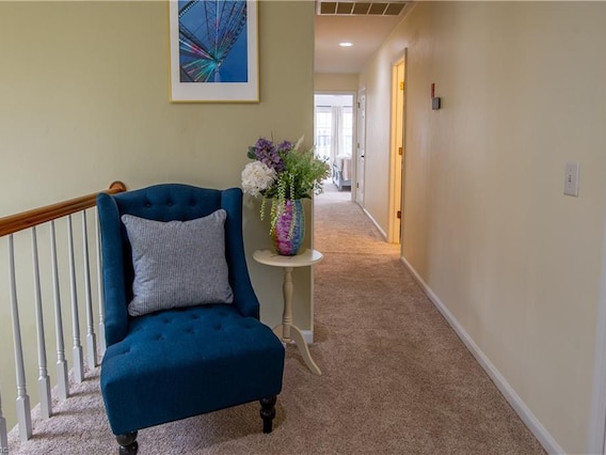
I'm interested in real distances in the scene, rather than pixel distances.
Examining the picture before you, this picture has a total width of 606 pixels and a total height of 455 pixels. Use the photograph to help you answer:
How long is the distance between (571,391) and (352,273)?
291cm

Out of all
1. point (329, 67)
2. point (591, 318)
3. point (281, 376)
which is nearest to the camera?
point (591, 318)

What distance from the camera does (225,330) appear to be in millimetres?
2133

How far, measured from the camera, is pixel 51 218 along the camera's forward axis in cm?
225

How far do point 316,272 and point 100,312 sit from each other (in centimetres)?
230

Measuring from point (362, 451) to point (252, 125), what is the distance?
5.73 feet

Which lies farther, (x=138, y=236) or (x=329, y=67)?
(x=329, y=67)

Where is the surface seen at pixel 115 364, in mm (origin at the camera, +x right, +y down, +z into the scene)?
(-659, 483, 1892)

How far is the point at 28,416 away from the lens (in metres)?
2.09

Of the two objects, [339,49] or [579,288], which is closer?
[579,288]

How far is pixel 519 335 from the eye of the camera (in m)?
2.38

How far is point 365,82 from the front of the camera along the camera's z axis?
27.3ft

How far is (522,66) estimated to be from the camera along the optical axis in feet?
7.54

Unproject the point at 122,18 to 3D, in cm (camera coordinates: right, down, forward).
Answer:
(-95, -110, 283)

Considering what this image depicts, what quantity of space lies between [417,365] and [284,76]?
172 cm

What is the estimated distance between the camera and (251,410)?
2378 mm

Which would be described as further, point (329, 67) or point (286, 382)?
point (329, 67)

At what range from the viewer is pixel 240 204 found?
103 inches

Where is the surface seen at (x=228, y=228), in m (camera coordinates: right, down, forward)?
(-0.35, 0.00, 2.56)

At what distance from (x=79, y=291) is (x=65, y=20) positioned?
1.48 m

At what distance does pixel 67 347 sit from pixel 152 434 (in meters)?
1.24

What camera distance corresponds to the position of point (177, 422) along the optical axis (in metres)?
2.29

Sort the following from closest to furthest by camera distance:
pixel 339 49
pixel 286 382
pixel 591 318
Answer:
pixel 591 318 < pixel 286 382 < pixel 339 49
